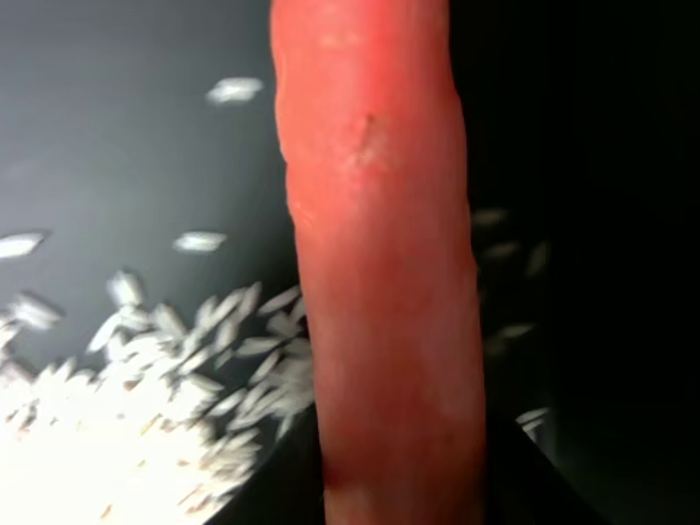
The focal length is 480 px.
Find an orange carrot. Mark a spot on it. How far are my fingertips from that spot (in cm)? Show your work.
Where the fingertips would meet: at (404, 431), depth ≈ 9.5 cm
Orange carrot: at (368, 104), depth ≈ 6.4 cm
Forward = object depth − fingertip depth = 6.4 − 9.5 = -3.1 cm
Right of the fingertips ≈ -0.5 cm
Down from the fingertips ≈ -5.5 cm
Distance = √(forward² + right² + down²) = √((-3.1)² + (-0.5)² + (-5.5)²) = 6.3 cm
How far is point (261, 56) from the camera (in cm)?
6.9
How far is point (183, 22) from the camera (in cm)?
6.5
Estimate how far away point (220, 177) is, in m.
0.073
